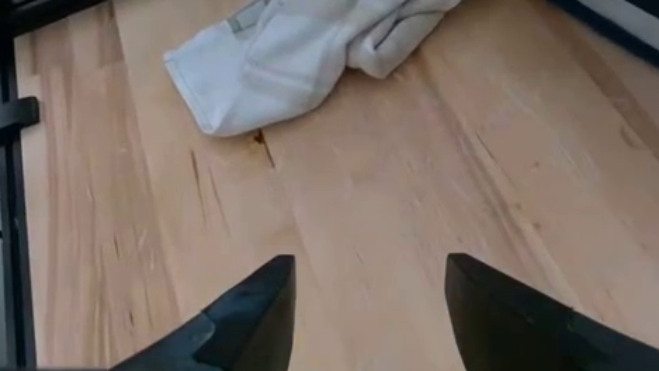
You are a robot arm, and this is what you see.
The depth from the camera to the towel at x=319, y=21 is 319 mm.
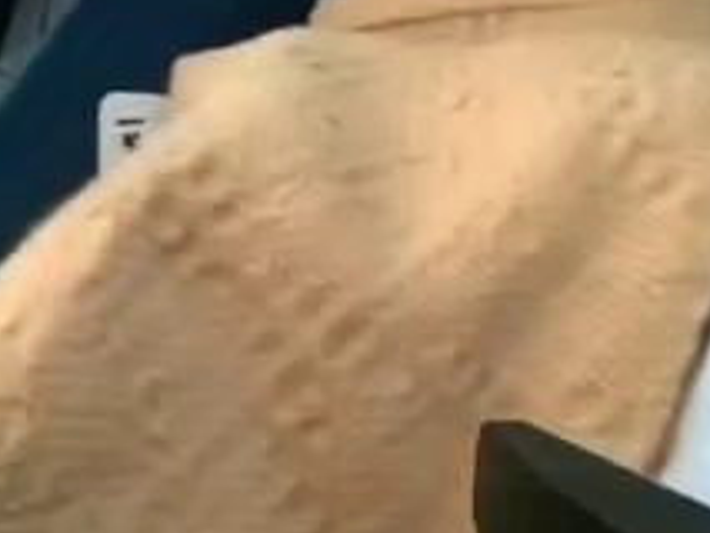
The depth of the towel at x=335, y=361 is 166 mm.
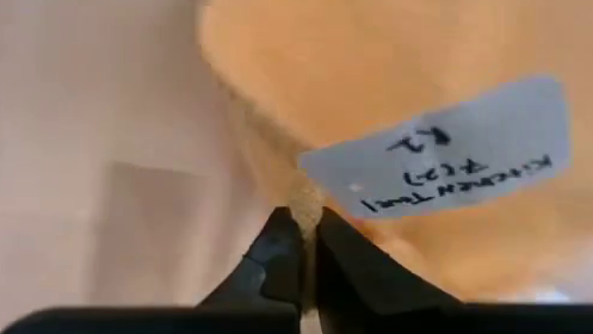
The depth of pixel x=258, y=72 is 174 mm.
